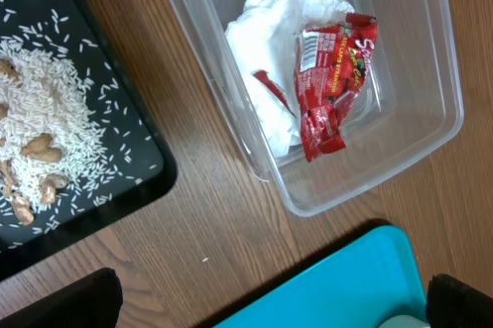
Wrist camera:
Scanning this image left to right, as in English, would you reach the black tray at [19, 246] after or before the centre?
before
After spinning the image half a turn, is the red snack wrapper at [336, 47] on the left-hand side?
yes
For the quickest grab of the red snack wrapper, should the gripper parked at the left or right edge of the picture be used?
right
